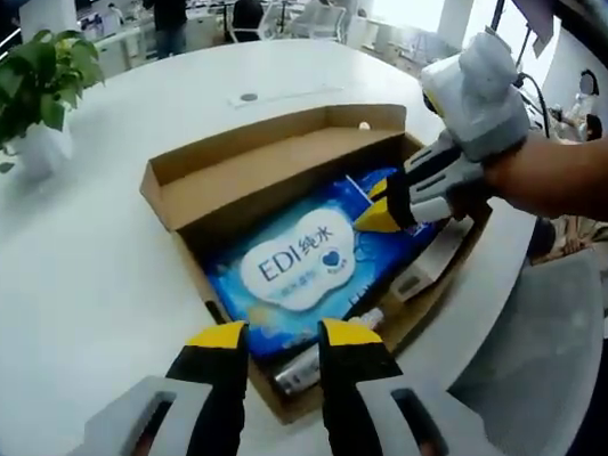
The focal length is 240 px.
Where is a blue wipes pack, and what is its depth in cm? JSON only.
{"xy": [305, 275], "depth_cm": 19.9}
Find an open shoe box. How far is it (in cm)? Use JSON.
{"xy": [253, 178], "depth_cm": 22.4}
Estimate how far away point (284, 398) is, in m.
0.147
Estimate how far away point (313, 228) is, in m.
0.222
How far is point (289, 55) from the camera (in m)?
0.723
